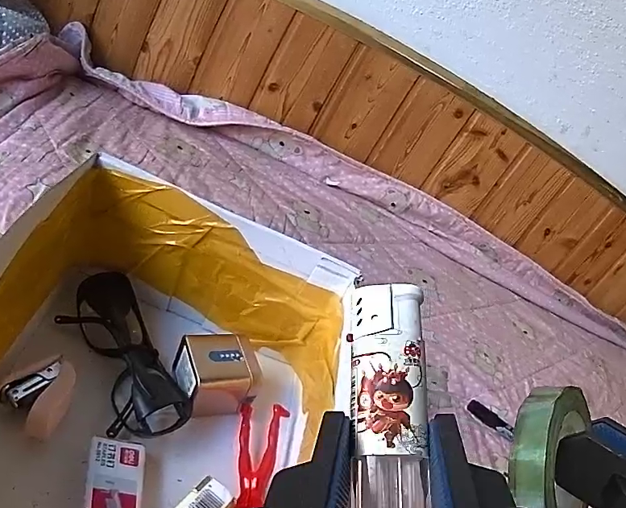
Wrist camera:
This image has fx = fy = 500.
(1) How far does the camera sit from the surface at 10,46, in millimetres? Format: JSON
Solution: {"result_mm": 462}
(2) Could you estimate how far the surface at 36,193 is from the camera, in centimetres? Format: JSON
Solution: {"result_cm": 41.1}
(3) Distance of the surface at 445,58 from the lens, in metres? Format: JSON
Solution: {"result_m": 0.599}
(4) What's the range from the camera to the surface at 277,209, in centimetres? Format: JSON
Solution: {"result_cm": 58.1}
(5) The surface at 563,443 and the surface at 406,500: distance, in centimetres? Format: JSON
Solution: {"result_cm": 4.7}
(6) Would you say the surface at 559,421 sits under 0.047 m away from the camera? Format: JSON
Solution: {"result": false}
